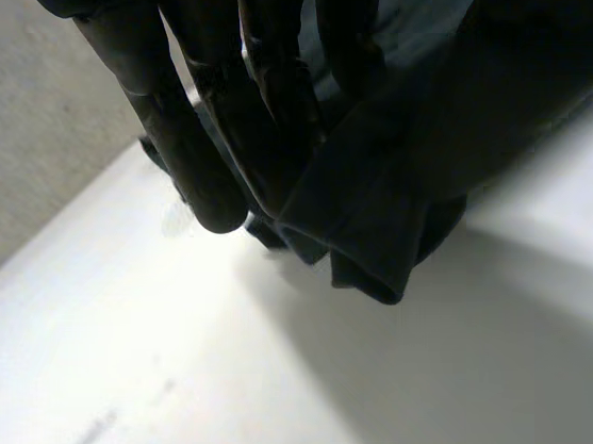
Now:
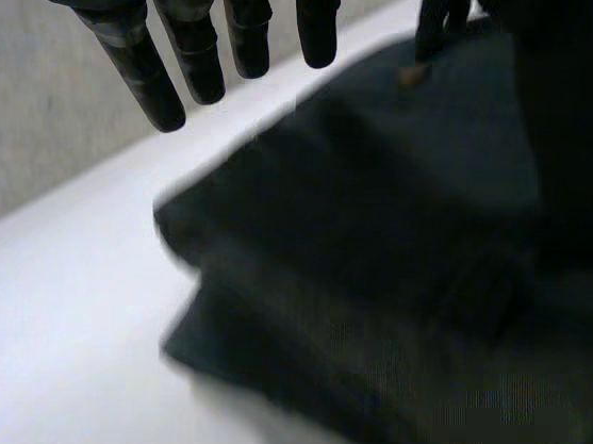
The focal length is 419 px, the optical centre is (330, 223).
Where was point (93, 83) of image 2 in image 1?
[98, 81]
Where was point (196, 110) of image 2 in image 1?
[194, 85]
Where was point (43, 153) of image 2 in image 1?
[71, 154]
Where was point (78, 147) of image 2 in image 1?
[99, 142]
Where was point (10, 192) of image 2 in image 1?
[52, 195]
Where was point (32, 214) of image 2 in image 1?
[78, 205]
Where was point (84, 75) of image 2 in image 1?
[89, 75]
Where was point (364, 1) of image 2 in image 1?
out of view
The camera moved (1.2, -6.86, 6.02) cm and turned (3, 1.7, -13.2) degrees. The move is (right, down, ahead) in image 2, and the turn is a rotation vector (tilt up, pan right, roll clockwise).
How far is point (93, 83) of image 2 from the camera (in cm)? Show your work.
Match in image 1: (98, 81)
Lens distortion: small
Corrected for the turn = (98, 81) rotated by (-3, -1.7, 13.2) degrees = (123, 53)
Disparity in x = 123 − 93 = 30 px
Pixels from centre = 123 − 330 = -207 px
Depth = (focal length × move right − pixels from centre × move ahead) / disparity = (419 × 1.2 − (-207) × 6.02) / 30 = (502.8 − (-1246.14)) / 30 = 1748.94 / 30 = 58.3 cm
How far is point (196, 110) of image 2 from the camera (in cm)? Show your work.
Match in image 1: (194, 85)
Lens distortion: small
Corrected for the turn = (194, 85) rotated by (-3, -1.7, 13.2) degrees = (215, 79)
Disparity in y = 79 − 110 = -31 px
Pixels from centre = 79 − 223 = -144 px
Depth = (focal length × move down − pixels from centre × move ahead) / disparity = (419 × (-6.86) − (-144) × 6.02) / (-31) = (-2874.34 − (-866.88)) / (-31) = -2007.46 / (-31) = 64.8 cm
